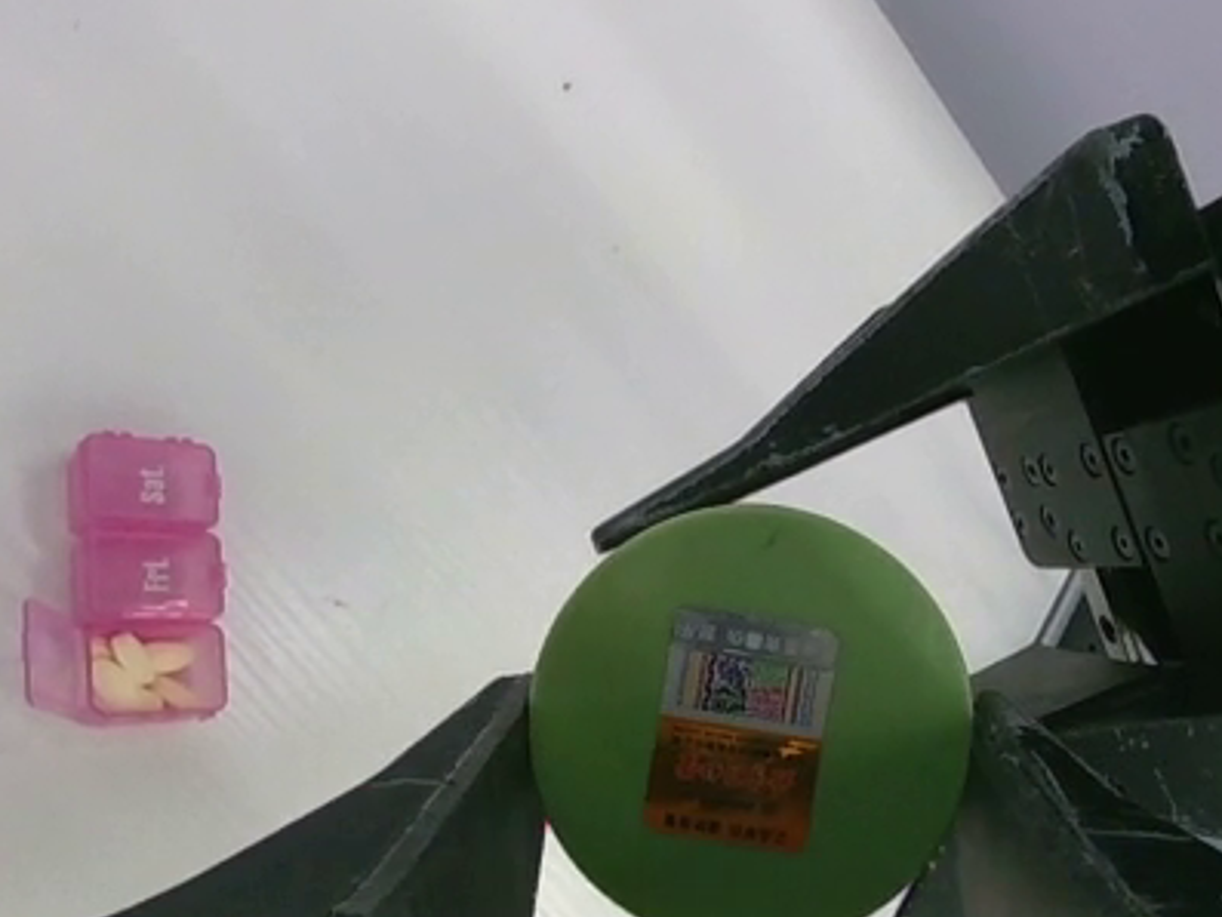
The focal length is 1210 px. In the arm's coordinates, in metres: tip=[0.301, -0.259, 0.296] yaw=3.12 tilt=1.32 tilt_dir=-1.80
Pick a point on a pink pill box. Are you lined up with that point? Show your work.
Pink pill box: at (140, 580)
Spot straight below the gripper: (746, 719)
Offset right in the image ≈ -0.031 m
Offset up in the image ≈ 0.086 m
Image right, in the arm's axes = (cos(yaw), sin(yaw)) = (cos(3.12), sin(3.12)) = (-1.000, 0.022)
Image up, in the arm's axes = (-sin(yaw), cos(yaw)) = (-0.022, -1.000)
Move = offset right × image right + offset up × image up = -0.031 × (-1.000, 0.022) + 0.086 × (-0.022, -1.000) = (0.029, -0.087) m
New position = tip + move = (0.301, -0.259) + (0.029, -0.087) = (0.330, -0.346) m
Distance to move = √(0.029² + (-0.087)²) = 0.092 m
Lined up (within 0.02 m)? 0.092 ≥ 0.02, so no
